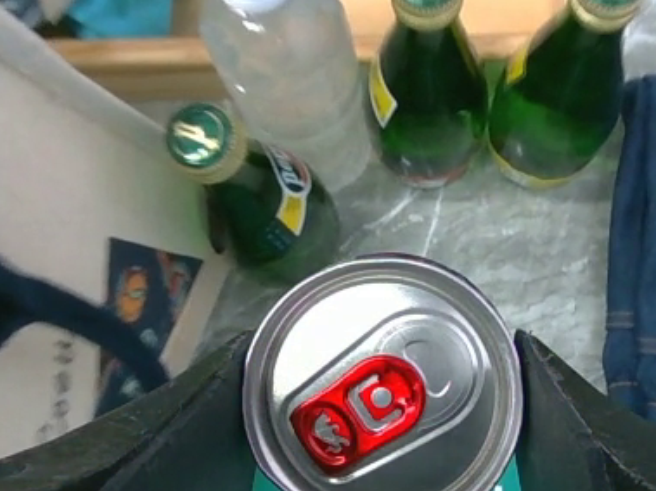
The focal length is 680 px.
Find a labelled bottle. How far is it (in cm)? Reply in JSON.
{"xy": [272, 26], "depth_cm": 26.6}
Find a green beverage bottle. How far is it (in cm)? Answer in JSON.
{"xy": [277, 213], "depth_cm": 30.6}
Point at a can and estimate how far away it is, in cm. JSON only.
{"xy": [385, 369], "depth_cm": 12.3}
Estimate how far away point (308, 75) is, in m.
0.292
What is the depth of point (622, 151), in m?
0.422
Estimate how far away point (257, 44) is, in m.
0.275
